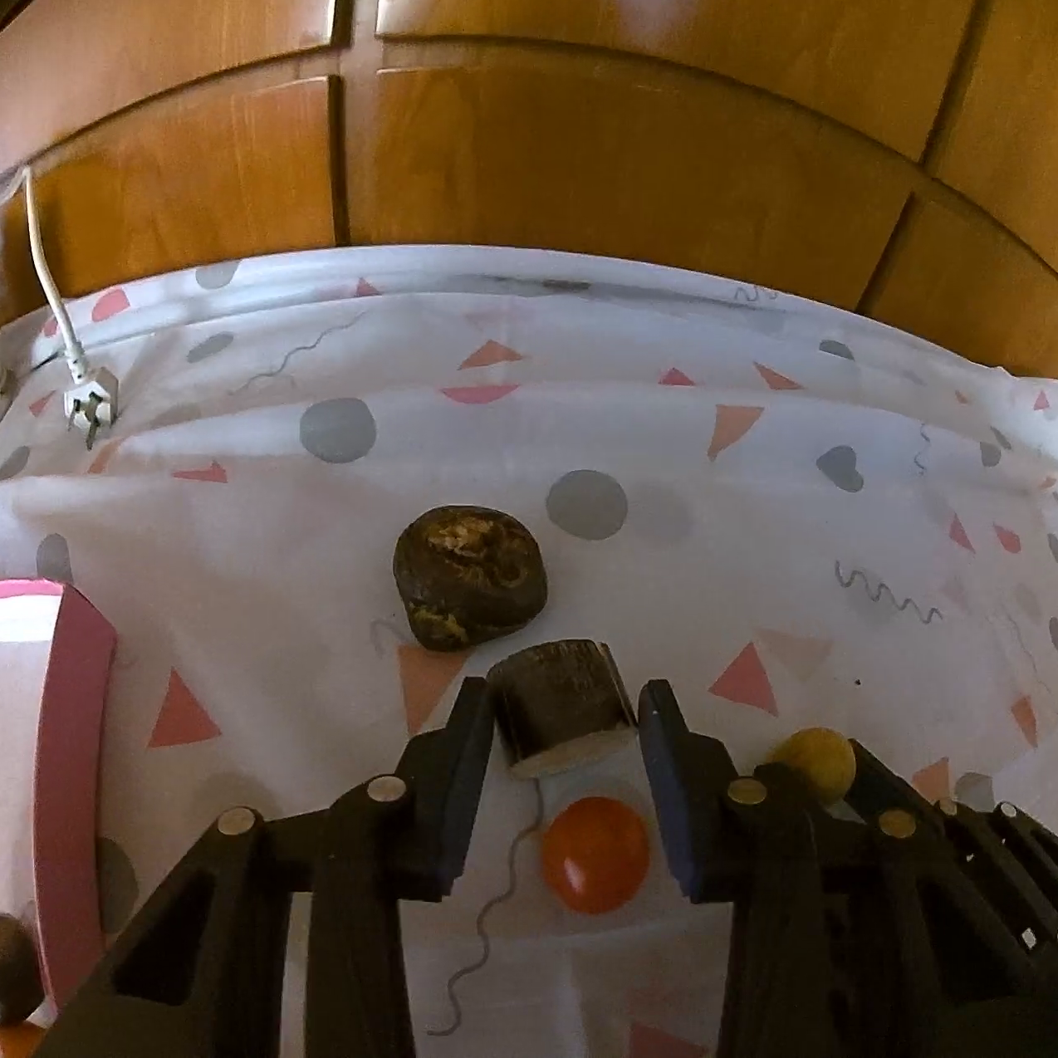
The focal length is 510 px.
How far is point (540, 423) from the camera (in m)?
0.190
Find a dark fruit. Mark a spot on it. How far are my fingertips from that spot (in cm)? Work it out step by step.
Where the fingertips would meet: pixel (562, 690), depth ≈ 13.1 cm
Dark fruit: pixel (468, 568), depth ≈ 14.1 cm
Ahead = object depth - fingertip depth = 14.1 - 13.1 = 1.0 cm
Right of the fingertips ≈ -2.6 cm
Down from the fingertips ≈ -3.2 cm
Total distance = √(ahead² + right² + down²) = √(1.0² + (-2.6)² + (-3.2)²) = 4.2 cm
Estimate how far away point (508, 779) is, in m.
0.130
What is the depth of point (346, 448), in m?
0.178
